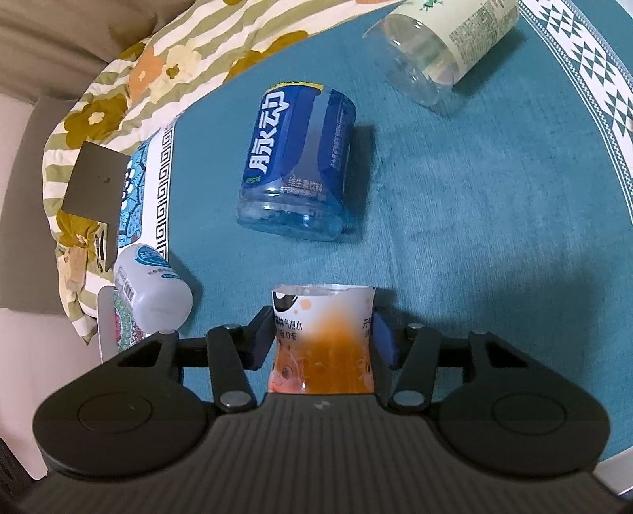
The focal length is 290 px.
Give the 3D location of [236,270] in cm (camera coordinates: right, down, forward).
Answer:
(-6.9, 2.1, 23.4)

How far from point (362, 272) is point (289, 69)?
7.88 inches

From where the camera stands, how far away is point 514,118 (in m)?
0.147

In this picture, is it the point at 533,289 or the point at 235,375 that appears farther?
the point at 533,289

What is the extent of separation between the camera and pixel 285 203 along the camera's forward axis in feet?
0.494

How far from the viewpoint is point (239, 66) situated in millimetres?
575

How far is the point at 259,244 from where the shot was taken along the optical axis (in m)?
0.226

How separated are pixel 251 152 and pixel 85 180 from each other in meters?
0.703

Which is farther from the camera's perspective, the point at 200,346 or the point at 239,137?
the point at 239,137

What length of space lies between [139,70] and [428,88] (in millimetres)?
1237

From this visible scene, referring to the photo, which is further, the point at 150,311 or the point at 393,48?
the point at 150,311

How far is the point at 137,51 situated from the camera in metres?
0.962

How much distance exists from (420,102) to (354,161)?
0.206 ft

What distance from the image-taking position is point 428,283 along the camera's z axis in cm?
16.4

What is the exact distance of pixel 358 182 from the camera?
0.630ft

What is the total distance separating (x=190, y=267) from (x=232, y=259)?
0.188ft

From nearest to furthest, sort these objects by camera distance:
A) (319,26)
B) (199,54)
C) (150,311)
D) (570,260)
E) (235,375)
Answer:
1. (235,375)
2. (570,260)
3. (150,311)
4. (319,26)
5. (199,54)

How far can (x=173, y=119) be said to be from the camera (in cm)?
32.9

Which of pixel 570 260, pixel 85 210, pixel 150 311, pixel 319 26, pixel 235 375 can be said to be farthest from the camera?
pixel 85 210

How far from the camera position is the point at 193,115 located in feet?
0.996

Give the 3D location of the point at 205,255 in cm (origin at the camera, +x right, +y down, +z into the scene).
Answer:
(-10.5, 0.9, 25.4)

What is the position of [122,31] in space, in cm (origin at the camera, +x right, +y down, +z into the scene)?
(-94.6, -102.1, 87.3)

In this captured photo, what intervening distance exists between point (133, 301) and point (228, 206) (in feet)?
0.388
